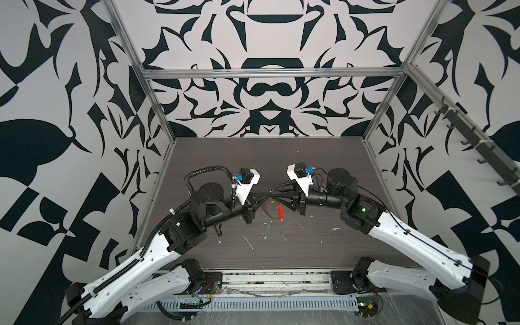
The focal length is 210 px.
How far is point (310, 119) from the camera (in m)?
1.18
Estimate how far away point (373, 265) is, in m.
0.65
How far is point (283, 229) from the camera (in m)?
0.89
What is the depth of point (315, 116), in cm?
116.2
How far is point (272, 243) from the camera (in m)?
0.85
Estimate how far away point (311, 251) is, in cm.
82.4
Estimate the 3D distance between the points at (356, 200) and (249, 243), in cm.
49.0
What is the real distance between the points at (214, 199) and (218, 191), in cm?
2.6
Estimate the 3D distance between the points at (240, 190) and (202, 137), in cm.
83.6
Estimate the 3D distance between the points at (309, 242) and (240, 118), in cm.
73.2
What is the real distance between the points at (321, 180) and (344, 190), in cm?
6.9
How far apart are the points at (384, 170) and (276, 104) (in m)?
0.69
